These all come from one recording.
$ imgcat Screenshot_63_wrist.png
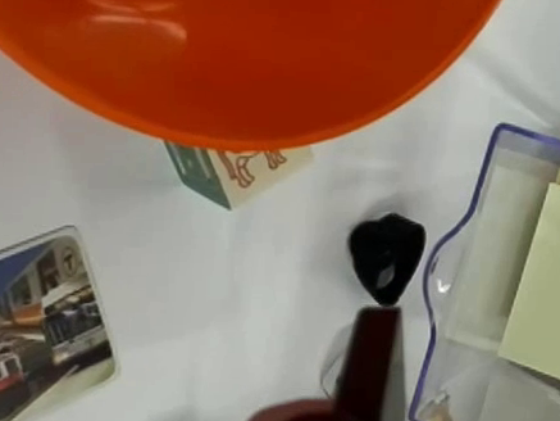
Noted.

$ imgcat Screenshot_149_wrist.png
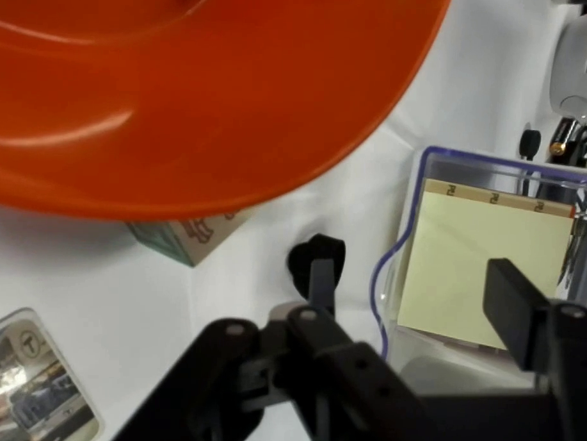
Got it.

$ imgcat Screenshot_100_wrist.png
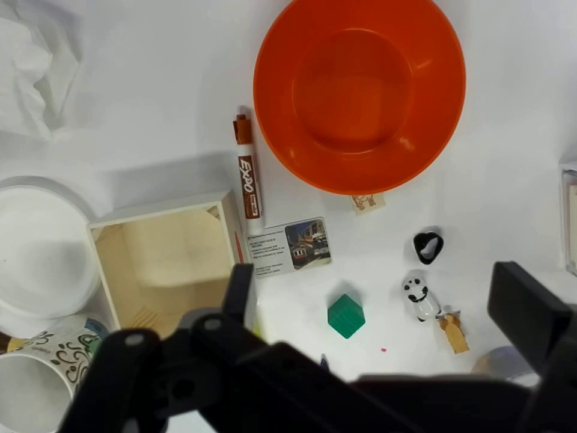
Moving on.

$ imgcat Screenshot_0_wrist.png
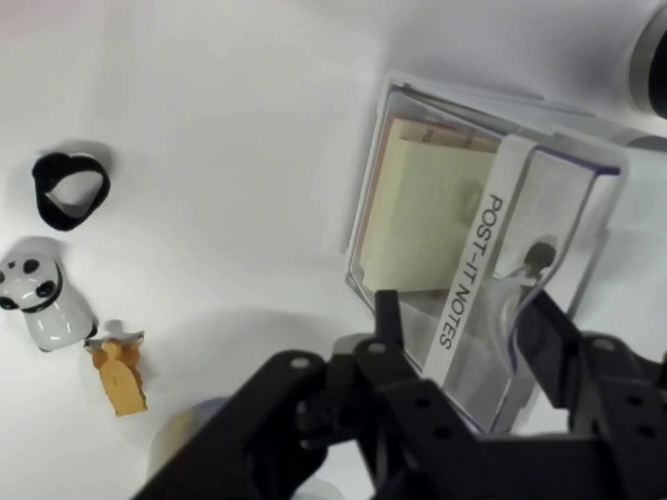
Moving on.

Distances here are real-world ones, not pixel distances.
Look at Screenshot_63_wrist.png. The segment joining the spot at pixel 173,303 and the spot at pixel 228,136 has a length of 10 cm.
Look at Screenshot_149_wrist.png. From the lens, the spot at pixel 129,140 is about 10 cm away.
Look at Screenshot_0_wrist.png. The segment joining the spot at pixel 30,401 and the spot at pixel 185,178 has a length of 15 cm.
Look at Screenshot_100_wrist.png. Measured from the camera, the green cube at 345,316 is 47 cm away.
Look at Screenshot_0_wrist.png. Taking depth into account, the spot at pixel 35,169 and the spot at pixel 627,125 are 34 cm apart.
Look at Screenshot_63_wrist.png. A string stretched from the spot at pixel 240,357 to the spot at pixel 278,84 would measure 12 cm.
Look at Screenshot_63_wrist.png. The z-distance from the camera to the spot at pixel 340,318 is 36 cm.
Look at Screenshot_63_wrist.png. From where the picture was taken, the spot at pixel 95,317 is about 31 cm away.
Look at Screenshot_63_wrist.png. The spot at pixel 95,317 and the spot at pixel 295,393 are 9 cm apart.
